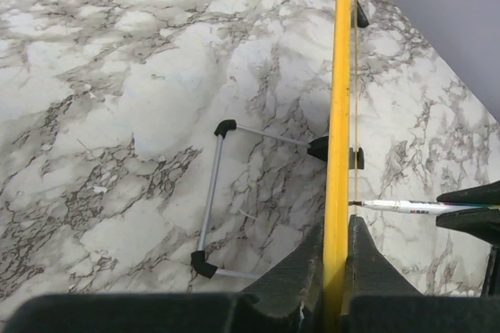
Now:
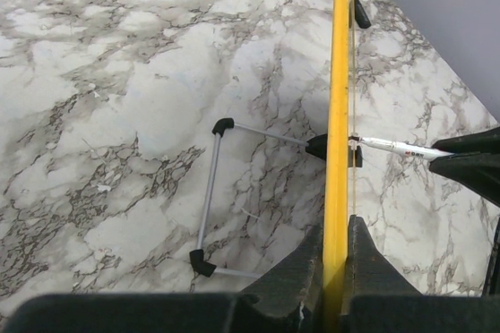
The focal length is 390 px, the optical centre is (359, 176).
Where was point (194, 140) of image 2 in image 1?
[191, 140]
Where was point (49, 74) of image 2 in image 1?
[44, 75]
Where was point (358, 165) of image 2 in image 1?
[360, 167]
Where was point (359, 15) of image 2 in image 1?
[358, 15]
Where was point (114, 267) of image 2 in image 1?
[110, 269]
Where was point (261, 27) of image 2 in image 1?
[258, 26]
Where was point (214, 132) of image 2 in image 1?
[216, 133]
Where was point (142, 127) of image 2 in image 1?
[139, 128]
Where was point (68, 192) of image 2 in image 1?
[64, 194]
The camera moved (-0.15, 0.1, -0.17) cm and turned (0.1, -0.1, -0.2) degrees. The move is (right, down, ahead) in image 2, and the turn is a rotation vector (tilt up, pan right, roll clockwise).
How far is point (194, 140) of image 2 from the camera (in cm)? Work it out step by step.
In image 1: (191, 140)
Lens distortion: small
With the camera's turn undone = (191, 140) rotated by (-0.1, 0.1, 0.2) degrees = (192, 140)
Shift in x = 192 - 194 = -2 px, too small to triangulate
Estimated depth ≈ 36.1 cm
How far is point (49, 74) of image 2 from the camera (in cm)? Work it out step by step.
In image 1: (44, 75)
Lens distortion: small
With the camera's turn undone = (44, 75) rotated by (-0.1, 0.1, 0.2) degrees = (46, 75)
Shift in x = 46 - 49 = -3 px, too small to triangulate
Estimated depth ≈ 30.7 cm
